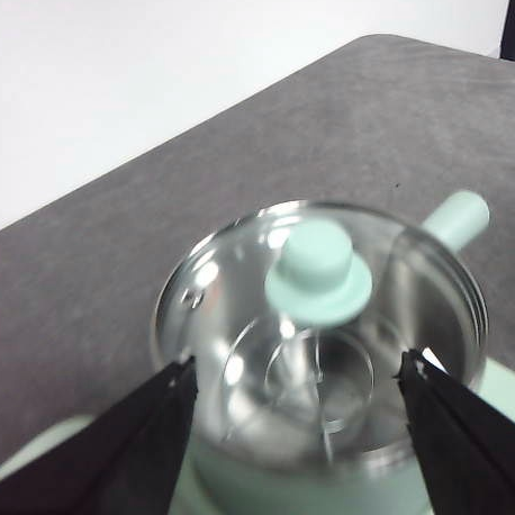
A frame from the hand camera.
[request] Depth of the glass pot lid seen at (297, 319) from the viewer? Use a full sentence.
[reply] The distance from the camera to the glass pot lid seen at (297, 319) comes out to 22.6 centimetres.
